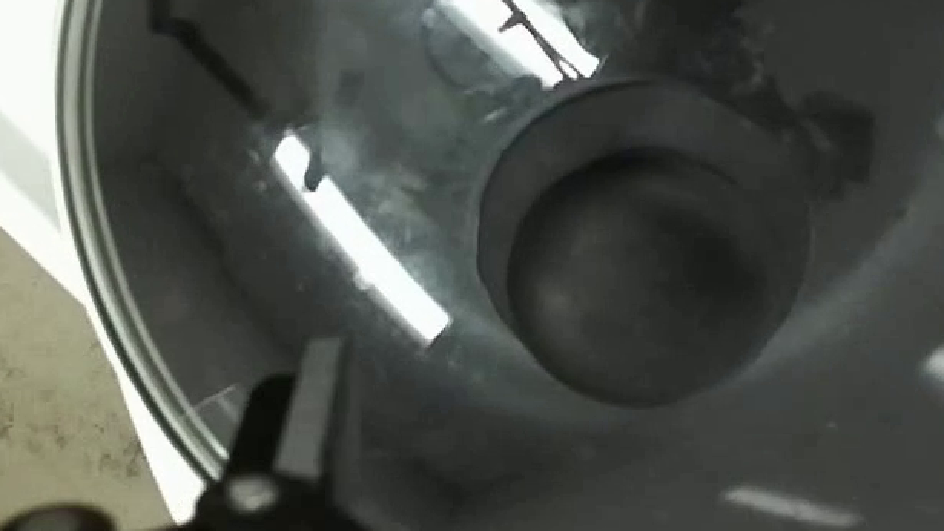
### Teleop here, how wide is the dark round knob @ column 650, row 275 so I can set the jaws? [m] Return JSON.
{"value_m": 0.044}

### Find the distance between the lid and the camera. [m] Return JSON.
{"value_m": 0.297}

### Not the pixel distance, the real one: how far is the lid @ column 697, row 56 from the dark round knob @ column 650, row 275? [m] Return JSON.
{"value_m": 0.134}

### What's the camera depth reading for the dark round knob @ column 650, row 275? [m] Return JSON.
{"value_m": 0.180}

